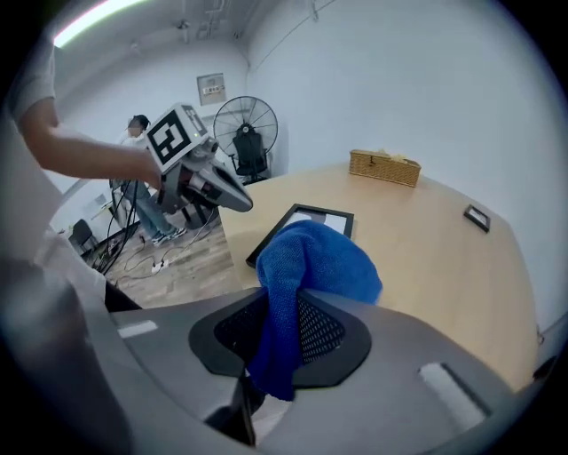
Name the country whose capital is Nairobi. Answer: Kenya
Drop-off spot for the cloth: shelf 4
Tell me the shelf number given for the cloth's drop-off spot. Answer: Shelf 4
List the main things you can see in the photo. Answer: A blue cloth, a table, a basket, a black-framed item, a large fan, a chair and people are in view.
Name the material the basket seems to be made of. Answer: Woven wicker
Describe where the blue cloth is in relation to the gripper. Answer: The blue cloth is held between the gripper's black fingers.
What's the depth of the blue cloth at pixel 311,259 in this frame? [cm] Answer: 10.8 cm
